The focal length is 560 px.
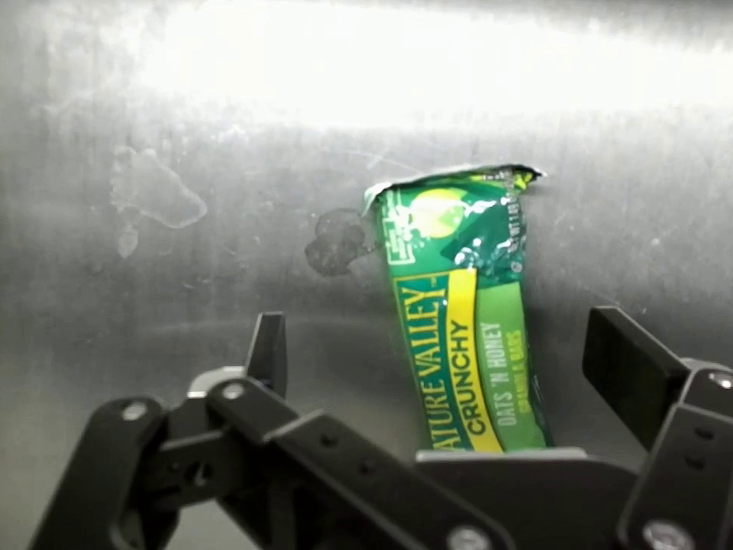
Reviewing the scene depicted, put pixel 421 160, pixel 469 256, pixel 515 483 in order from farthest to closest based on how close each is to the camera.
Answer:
1. pixel 421 160
2. pixel 469 256
3. pixel 515 483

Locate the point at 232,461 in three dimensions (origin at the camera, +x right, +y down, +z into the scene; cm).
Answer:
(-2.6, 3.5, 10.5)

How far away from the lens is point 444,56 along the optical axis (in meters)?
0.176

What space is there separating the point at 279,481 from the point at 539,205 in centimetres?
12.7

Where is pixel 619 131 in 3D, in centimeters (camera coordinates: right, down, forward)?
(7.8, -4.4, 17.7)

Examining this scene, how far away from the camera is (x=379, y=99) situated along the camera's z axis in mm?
179

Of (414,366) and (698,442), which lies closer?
(698,442)

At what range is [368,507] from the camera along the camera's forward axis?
76 millimetres

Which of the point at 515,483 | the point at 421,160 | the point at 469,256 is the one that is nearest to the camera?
the point at 515,483

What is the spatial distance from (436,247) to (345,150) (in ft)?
0.155

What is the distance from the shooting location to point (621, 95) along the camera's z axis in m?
0.175

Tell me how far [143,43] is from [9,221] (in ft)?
0.250

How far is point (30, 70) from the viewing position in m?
0.175

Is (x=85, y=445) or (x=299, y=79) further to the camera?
(x=299, y=79)

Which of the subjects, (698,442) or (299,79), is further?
(299,79)

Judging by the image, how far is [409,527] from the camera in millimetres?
73

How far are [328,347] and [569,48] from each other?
12.3 cm

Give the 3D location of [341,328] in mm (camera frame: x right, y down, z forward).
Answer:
(-9, 19, 194)

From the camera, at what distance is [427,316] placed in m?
0.167

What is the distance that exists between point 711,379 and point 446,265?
0.227ft

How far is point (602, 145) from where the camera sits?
7.03 inches

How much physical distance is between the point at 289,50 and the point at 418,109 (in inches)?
1.79

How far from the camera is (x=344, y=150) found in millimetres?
183
